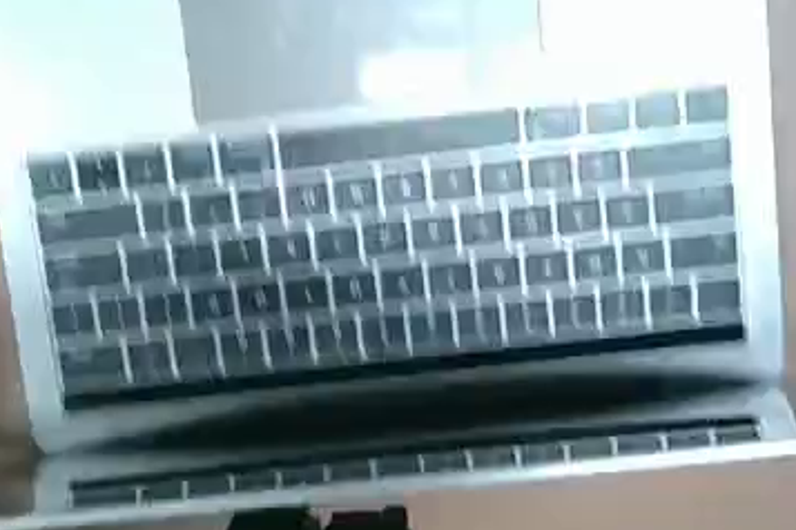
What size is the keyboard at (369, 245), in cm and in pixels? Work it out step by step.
Physical size ≈ 27.4 cm
Opposite edges: (45, 278), (735, 208)
Size in pixels = √((735 - 45)² + (278 - 208)²) = 694 px
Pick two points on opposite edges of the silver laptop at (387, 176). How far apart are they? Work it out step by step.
Physical size ≈ 30.4 cm
Opposite edges: (0, 225), (770, 128)
Size in pixels = √((770 - 0)² + (225 - 128)²) = 776 px
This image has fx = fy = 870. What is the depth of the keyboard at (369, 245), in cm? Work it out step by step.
Distance = focal length × physical size / size in pixels = 870 × 27.4 / 694 = 34.3 cm
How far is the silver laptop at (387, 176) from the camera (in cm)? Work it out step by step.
Distance = focal length × physical size / size in pixels = 870 × 30.4 / 776 = 34.1 cm
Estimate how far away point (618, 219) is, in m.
0.34
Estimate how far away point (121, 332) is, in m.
0.35
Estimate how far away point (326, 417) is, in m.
0.35
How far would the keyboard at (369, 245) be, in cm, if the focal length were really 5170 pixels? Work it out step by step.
Distance = focal length × physical size / size in pixels = 5170 × 27.4 / 694 = 204.1 cm
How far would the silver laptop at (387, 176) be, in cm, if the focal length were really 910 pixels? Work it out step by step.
Distance = focal length × physical size / size in pixels = 910 × 30.4 / 776 = 35.6 cm
